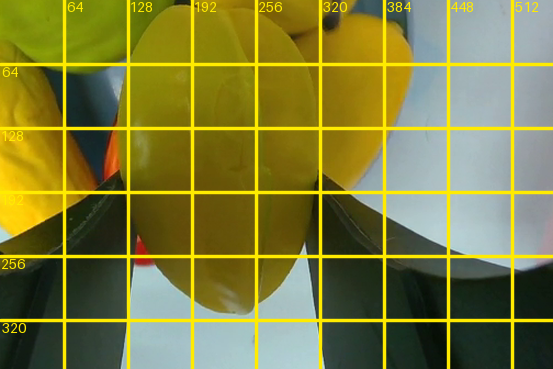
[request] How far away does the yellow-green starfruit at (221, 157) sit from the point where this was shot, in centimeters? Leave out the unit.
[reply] 11.1
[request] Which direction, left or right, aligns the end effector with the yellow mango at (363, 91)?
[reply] right
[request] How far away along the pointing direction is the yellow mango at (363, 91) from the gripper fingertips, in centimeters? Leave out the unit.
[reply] 3.9
